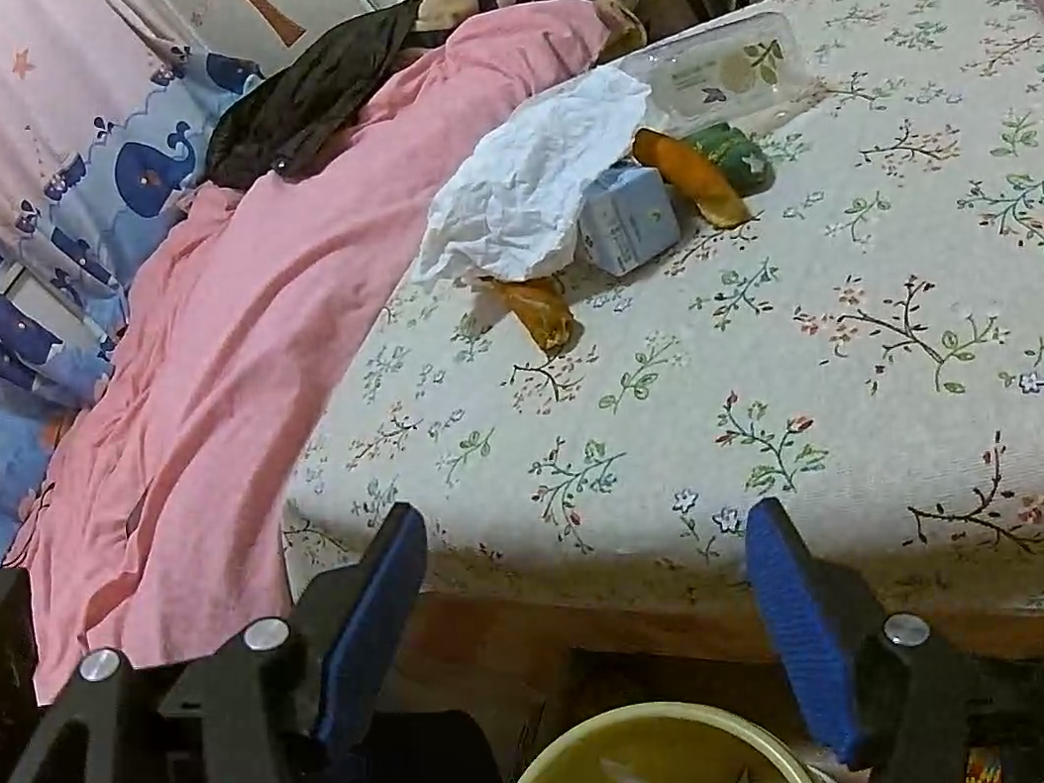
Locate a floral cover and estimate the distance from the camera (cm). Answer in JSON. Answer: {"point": [884, 391], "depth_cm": 18}
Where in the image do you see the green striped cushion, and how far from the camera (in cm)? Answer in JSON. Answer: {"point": null, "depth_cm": null}
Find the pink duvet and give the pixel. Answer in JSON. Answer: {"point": [220, 342]}
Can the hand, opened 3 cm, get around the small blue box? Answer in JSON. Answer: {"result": false}
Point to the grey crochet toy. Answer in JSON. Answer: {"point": null}
